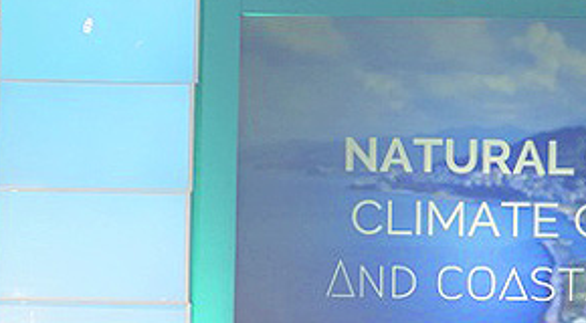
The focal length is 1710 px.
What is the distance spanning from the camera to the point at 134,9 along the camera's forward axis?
1116 cm

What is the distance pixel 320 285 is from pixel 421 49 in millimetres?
1709

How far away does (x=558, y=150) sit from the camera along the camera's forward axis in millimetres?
11527

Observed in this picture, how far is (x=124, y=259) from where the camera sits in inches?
437

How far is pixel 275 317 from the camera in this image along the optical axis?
11255 millimetres

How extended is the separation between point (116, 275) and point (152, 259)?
260 millimetres

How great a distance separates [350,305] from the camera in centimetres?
1130

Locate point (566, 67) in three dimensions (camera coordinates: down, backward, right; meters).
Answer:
(-0.62, -11.57, 1.81)

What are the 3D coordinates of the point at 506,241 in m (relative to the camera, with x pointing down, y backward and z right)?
(0.53, -11.44, 1.40)

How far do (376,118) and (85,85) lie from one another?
1938 millimetres

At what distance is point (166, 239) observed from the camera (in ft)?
36.5

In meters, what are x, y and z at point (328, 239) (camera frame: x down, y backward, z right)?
(0.51, -11.33, 0.23)

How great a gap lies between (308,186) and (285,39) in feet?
3.24

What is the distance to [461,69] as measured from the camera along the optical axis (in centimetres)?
1152

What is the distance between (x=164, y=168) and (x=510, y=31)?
8.15ft

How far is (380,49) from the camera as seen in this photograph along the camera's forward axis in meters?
11.5

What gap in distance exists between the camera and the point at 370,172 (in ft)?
37.4

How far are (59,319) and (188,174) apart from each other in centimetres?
127
